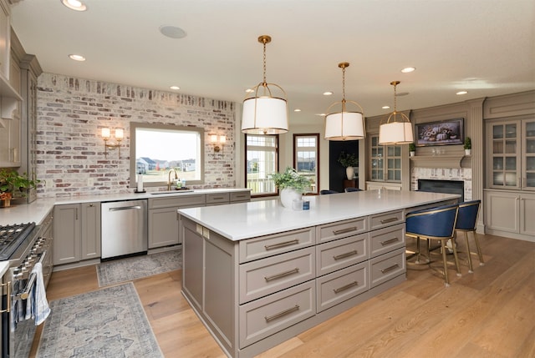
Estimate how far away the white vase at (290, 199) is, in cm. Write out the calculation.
Endpoints: (280, 198), (302, 198)
True size ≈ 22.1 cm
Apparent size = 302 − 280 = 22 px
Focal length ≈ 280 px
Distance = focal length × true size / apparent size = 280 × 22.1 / 22 = 281.3 cm
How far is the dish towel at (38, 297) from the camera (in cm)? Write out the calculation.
Endpoints: (41, 263), (35, 325)
True size ≈ 36.0 cm
Apparent size = √((41 − 35)² + (325 − 263)²) = 62 px
Distance = focal length × true size / apparent size = 280 × 36.0 / 62 = 162.6 cm
